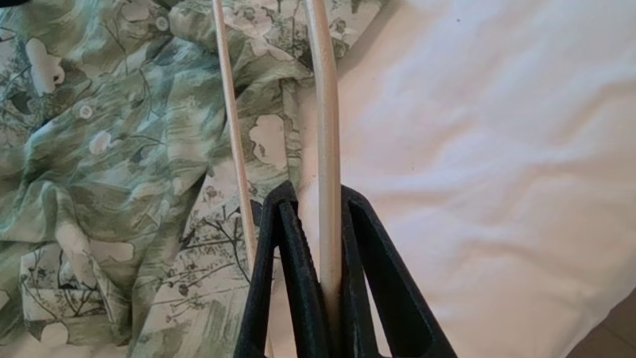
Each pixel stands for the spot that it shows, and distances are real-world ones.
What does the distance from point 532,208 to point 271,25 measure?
0.220 meters

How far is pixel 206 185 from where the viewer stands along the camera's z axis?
38.1 cm

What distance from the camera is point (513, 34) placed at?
0.365 metres

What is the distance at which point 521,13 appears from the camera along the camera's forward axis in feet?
1.205

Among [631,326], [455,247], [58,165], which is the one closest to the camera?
[455,247]

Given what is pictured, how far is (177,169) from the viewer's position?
0.393 metres

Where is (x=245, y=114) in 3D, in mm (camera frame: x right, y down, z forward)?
(-54, -47, 380)

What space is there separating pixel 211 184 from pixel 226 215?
0.097ft

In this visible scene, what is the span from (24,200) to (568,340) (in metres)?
0.423

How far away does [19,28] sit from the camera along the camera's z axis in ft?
1.534

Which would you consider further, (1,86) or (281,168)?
(1,86)

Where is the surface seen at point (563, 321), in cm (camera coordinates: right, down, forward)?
(15.9, 9.3, 33.8)

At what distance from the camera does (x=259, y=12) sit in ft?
1.270

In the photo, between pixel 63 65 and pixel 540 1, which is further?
pixel 63 65

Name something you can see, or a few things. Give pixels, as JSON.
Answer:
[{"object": "thin cream hanger", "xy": [325, 130]}]

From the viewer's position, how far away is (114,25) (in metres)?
0.459

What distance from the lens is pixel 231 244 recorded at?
36.0 centimetres

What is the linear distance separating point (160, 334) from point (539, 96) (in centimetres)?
30.3
